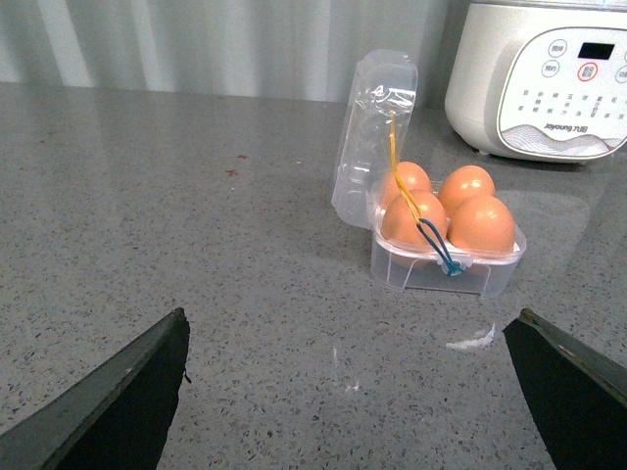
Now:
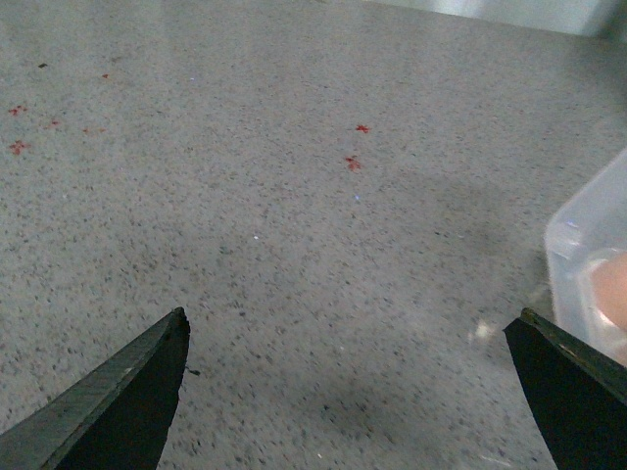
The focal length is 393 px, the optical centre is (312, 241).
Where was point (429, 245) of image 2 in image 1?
[282, 207]
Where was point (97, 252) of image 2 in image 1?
[25, 226]
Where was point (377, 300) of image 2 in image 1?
[239, 233]
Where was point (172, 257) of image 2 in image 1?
[86, 224]
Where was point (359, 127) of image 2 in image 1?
[239, 156]
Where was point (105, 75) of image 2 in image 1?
[42, 141]
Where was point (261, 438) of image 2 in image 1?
[142, 302]
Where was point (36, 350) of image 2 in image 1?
out of view
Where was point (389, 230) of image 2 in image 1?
[254, 202]
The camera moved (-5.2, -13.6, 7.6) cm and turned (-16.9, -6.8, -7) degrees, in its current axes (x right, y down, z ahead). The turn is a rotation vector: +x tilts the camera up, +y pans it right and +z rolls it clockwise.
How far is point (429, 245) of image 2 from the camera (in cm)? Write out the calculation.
Match in image 1: (282, 207)
Lens distortion: small
Without the rotation = (282, 207) rotated by (16.9, 6.8, 7) degrees = (341, 83)
Parallax in y = 83 − 245 = -162 px
Pixels from centre = 83 − 241 = -158 px
Depth = (focal length × move down − pixels from centre × move ahead) ÷ parallax = (393 × (-13.6) − (-158) × 7.6) ÷ (-162) = (-5344.8 − (-1200.8)) ÷ (-162) = -4144 ÷ (-162) = 25.6 cm
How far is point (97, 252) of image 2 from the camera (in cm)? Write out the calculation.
Match in image 1: (25, 226)
Lens distortion: small
Without the rotation = (25, 226) rotated by (16.9, 6.8, 7) degrees = (86, 78)
Parallax in y = 78 − 252 = -174 px
Pixels from centre = 78 − 241 = -163 px
Depth = (focal length × move down − pixels from centre × move ahead) ÷ parallax = (393 × (-13.6) − (-163) × 7.6) ÷ (-174) = (-5344.8 − (-1238.8)) ÷ (-174) = -4106 ÷ (-174) = 23.6 cm
